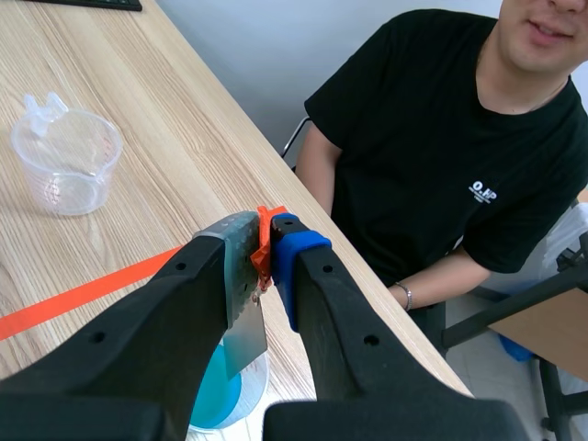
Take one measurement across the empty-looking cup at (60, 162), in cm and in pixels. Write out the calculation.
Real span ≈ 11.0 cm
Edges: (43, 207), (80, 110)
Apparent span = √((80 - 43)² + (207 - 110)²) = 104 px
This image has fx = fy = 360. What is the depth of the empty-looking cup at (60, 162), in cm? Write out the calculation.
Distance from the camera = focal length × real span / apparent span = 360 × 11.0 / 104 = 38.1 cm
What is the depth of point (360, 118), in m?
0.662
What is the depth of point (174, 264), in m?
0.089
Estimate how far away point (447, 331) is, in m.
1.356
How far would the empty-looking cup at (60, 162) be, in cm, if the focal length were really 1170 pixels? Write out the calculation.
Distance from the camera = focal length × real span / apparent span = 1170 × 11.0 / 104 = 123.8 cm
